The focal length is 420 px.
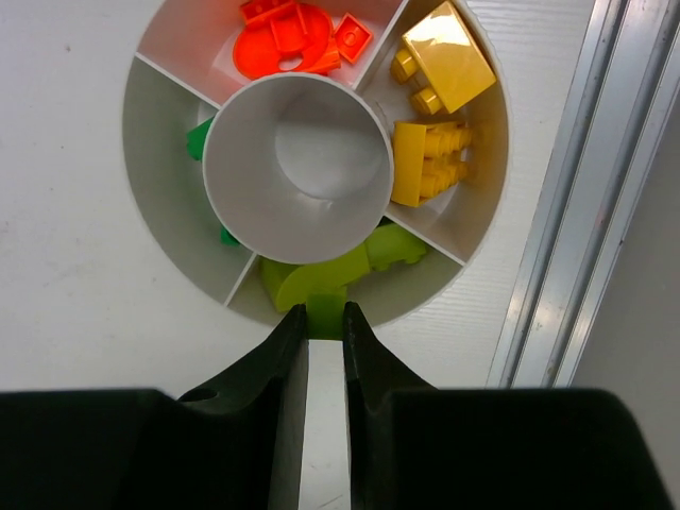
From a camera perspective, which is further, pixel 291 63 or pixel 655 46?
pixel 655 46

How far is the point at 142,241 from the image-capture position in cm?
28.0

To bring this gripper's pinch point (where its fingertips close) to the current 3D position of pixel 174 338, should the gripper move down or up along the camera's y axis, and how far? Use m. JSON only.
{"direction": "down", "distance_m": 0.040}

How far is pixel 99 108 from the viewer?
250mm

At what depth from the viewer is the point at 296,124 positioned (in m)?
0.220

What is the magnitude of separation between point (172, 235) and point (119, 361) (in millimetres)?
189

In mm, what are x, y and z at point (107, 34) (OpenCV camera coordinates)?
(-133, -126, 235)

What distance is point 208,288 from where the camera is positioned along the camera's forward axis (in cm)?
18.4

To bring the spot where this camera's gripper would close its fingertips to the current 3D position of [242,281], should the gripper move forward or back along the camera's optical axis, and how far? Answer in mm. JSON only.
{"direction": "forward", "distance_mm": 31}

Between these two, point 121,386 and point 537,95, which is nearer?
point 537,95

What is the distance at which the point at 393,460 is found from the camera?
34 mm

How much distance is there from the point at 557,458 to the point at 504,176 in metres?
0.138

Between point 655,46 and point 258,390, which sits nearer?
point 258,390

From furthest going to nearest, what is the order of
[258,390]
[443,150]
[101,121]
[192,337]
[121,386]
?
[121,386] > [192,337] > [101,121] > [443,150] > [258,390]

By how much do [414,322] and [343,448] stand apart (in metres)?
0.127

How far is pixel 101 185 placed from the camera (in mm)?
268

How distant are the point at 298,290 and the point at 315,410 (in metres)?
0.167

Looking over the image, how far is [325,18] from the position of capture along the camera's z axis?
0.615ft

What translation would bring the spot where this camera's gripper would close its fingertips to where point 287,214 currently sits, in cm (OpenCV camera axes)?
(-1.8, -3.8, 2.8)

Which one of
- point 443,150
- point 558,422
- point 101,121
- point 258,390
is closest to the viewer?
point 558,422

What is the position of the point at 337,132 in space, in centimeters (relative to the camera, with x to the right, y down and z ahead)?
(-0.3, -6.6, 22.0)

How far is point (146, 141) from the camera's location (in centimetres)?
17.1

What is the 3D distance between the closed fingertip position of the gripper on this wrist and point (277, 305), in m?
0.046

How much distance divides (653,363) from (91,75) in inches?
14.88

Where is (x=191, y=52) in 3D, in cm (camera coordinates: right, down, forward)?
(-6.1, -8.3, 16.9)

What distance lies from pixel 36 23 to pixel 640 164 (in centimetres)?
36.4

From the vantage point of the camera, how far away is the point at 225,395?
7.2 centimetres
